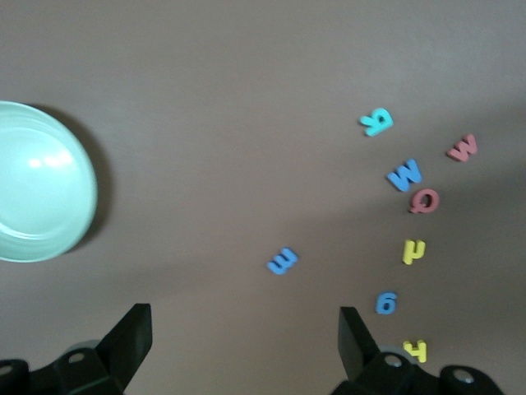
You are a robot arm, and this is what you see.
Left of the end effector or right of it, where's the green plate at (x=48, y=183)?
Left

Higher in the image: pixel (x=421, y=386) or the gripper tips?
The gripper tips

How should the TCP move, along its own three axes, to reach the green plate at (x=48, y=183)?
Left: 10.6 inches; up: 2.5 inches; forward: 9.7 inches

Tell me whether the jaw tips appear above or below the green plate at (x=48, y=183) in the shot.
Below

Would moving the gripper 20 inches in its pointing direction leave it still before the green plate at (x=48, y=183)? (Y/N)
N

